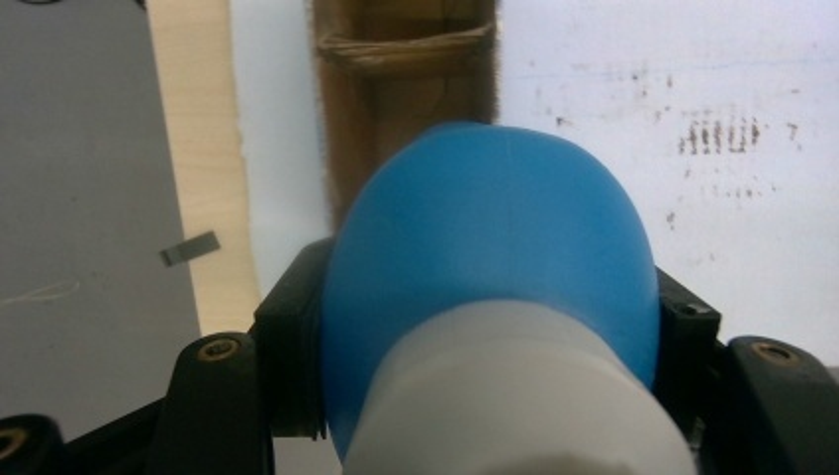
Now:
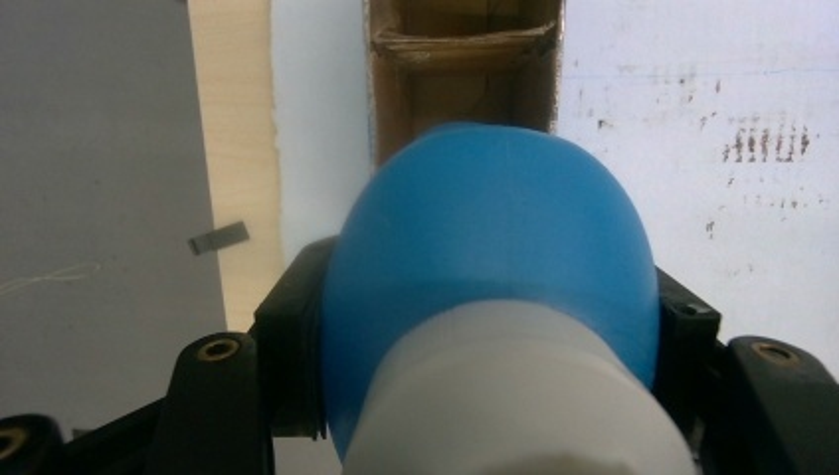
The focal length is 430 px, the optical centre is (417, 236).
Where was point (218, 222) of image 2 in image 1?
[189, 233]
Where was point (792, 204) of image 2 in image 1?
[747, 193]
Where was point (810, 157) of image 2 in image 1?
[761, 147]
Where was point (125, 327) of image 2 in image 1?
[108, 345]
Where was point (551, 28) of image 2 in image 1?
[489, 29]
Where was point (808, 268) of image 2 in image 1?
[766, 254]
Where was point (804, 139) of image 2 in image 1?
[754, 130]
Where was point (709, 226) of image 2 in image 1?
[669, 217]
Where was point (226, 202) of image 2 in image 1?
[196, 213]
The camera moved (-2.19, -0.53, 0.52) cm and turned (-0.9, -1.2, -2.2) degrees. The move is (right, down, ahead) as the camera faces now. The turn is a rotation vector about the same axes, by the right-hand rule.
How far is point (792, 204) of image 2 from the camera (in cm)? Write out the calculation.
In image 1: (747, 193)
Lens distortion: small
Without the rotation = (747, 193) rotated by (0.9, 1.2, 2.2) degrees = (764, 199)
Parallax in x = 764 - 792 = -28 px
Pixels from centre = 764 - 417 = 347 px
Depth = (focal length · move right - pixels from centre · move ahead) / parallax = (430 · (-2.19) - 347 · 0.52) / (-28) = (-941.7 - 180.44) / (-28) = -1122.14 / (-28) = 40.1 cm
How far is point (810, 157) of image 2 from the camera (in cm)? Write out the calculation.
In image 1: (761, 147)
Lens distortion: small
Without the rotation = (761, 147) rotated by (0.9, 1.2, 2.2) degrees = (781, 152)
Parallax in x = 781 - 810 = -29 px
Pixels from centre = 781 - 417 = 364 px
Depth = (focal length · move right - pixels from centre · move ahead) / parallax = (430 · (-2.19) - 364 · 0.52) / (-29) = (-941.7 - 189.28) / (-29) = -1130.98 / (-29) = 39.0 cm
